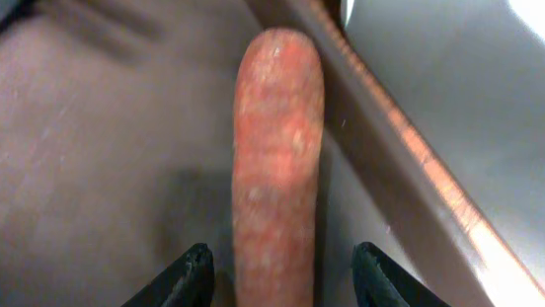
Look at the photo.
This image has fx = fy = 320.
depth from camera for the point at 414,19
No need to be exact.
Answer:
~8 centimeters
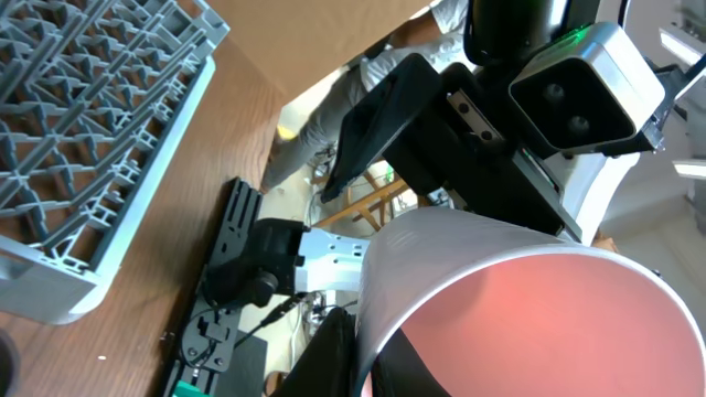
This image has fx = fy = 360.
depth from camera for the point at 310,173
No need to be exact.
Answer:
~275 centimeters
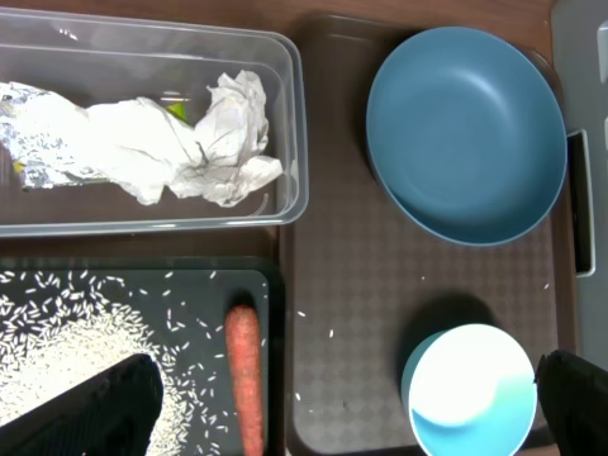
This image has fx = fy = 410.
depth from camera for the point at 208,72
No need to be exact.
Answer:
~32 centimeters
